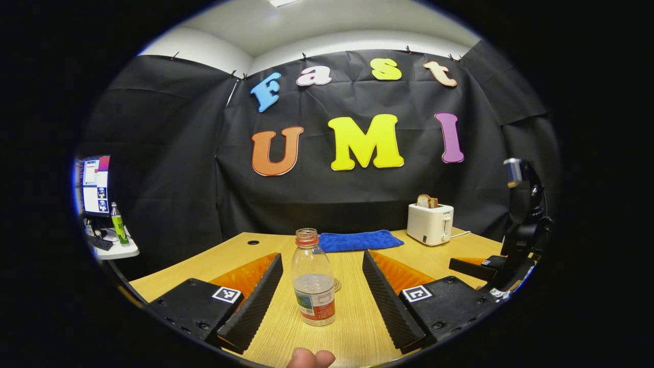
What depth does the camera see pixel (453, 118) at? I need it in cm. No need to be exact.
Its depth is about 64 centimetres.

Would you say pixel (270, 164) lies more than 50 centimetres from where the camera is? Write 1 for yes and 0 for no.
1

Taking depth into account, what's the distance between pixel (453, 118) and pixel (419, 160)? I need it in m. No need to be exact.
Around 0.40 metres.

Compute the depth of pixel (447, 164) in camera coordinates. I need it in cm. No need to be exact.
Roughly 68 centimetres.

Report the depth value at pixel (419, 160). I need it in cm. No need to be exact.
The depth is 71 centimetres.

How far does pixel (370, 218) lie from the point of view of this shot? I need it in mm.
733 millimetres.

